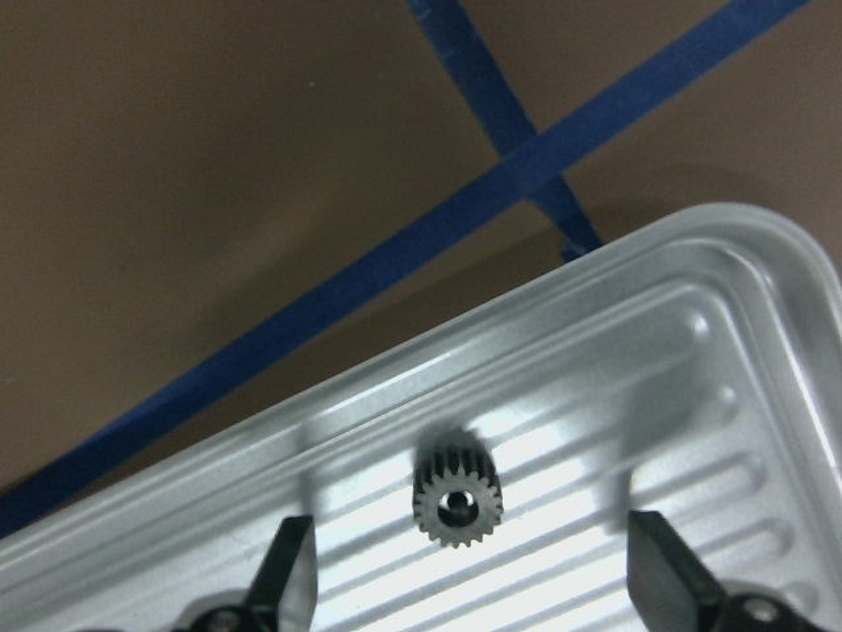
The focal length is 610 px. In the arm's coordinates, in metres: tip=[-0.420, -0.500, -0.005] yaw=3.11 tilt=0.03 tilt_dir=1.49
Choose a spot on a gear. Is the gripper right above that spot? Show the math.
Gear: at (457, 499)
Where the gripper would land: (468, 536)
Error right in the picture ≈ -0.004 m
Error up in the picture ≈ 0.016 m
Picture right, in the arm's axes = (cos(yaw), sin(yaw)) = (cos(3.11), sin(3.11)) = (-1.000, 0.032)
Picture up, in the arm's axes = (-sin(yaw), cos(yaw)) = (-0.032, -1.000)
Move = error right × picture right + error up × picture up = -0.004 × (-1.000, 0.032) + 0.016 × (-0.032, -1.000) = (0.003, -0.016) m
New position = tip + move = (-0.420, -0.500) + (0.003, -0.016) = (-0.417, -0.516) m
Distance to move = √(0.003² + (-0.016)²) = 0.016 m
Lined up (within 0.02 m)? 0.016 < 0.02, so yes
